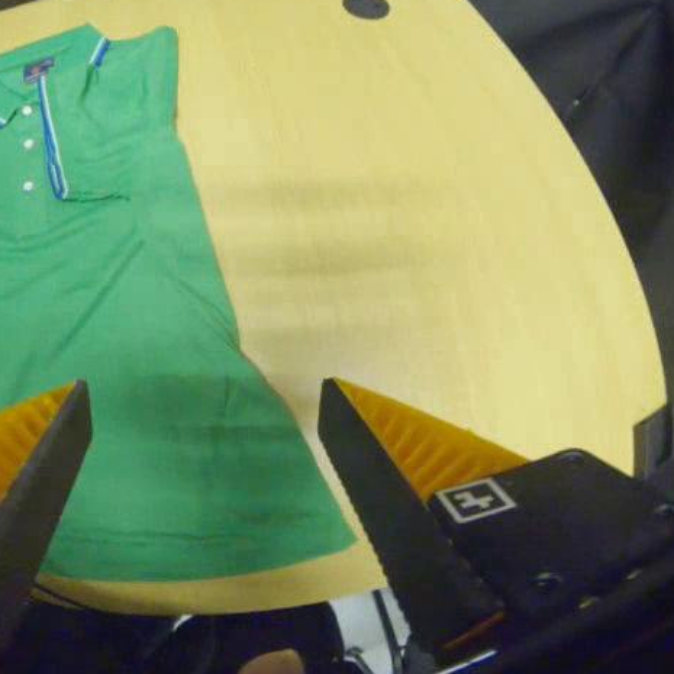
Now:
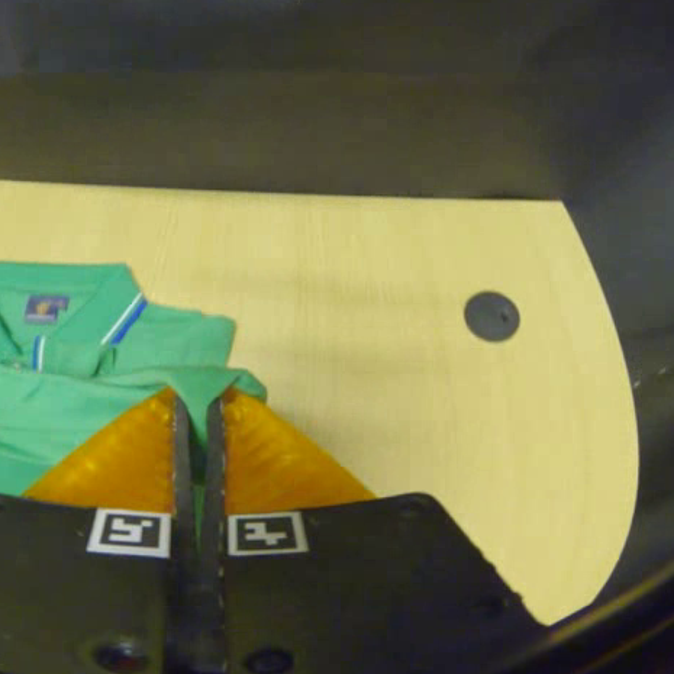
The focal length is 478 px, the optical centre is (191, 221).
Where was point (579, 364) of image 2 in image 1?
[446, 30]
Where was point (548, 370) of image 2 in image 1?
[429, 38]
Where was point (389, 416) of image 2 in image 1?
[304, 63]
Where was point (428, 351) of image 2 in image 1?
[324, 31]
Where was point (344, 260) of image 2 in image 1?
out of view
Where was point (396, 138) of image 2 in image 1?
out of view
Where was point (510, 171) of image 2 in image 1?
out of view
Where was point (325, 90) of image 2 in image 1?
out of view
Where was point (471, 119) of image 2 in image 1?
out of view
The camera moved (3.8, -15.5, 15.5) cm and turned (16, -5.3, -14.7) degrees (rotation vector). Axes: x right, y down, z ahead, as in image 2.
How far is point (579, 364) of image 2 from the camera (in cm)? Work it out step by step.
Match in image 1: (446, 30)
Lens distortion: too large to triangulate
Depth ≈ 25.9 cm
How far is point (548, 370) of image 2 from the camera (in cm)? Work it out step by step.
Match in image 1: (429, 38)
Lens distortion: too large to triangulate
Depth ≈ 26.4 cm
